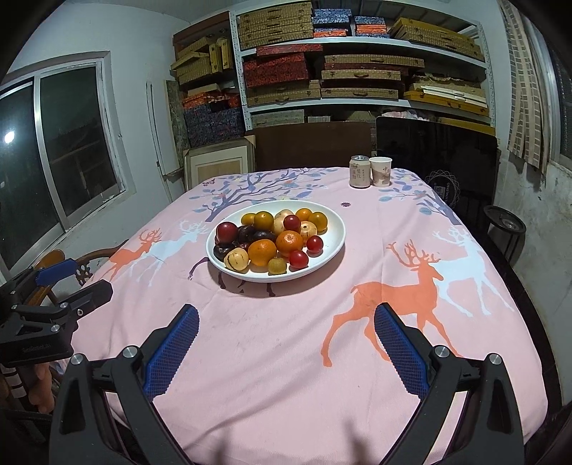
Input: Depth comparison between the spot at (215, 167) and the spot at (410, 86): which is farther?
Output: the spot at (215, 167)
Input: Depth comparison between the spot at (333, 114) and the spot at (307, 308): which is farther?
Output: the spot at (333, 114)
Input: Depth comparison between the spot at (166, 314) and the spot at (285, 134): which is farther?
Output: the spot at (285, 134)
